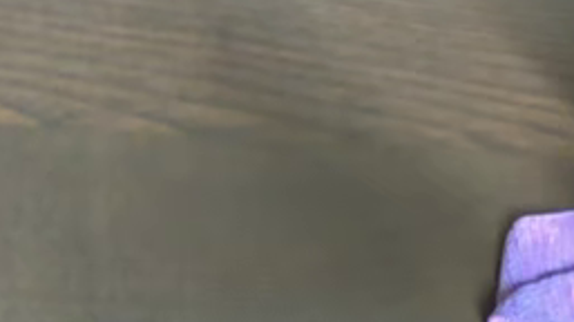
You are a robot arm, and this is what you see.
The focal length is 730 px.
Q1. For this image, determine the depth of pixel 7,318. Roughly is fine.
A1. 14 inches

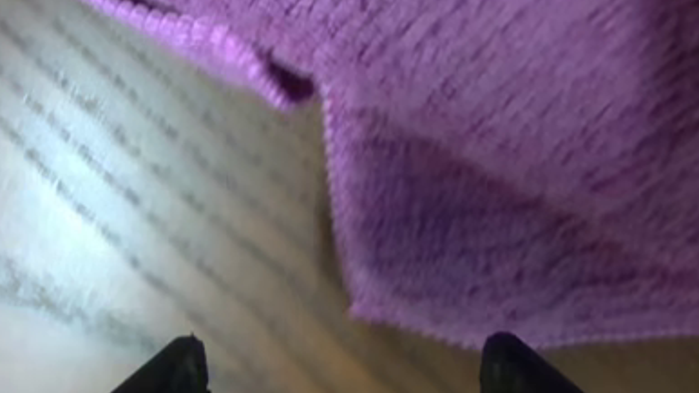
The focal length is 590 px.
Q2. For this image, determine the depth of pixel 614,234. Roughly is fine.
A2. 5 inches

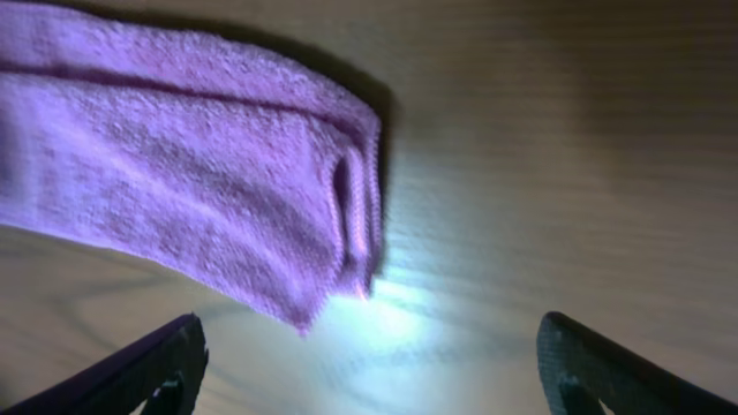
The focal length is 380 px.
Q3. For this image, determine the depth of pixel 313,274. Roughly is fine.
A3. 6 inches

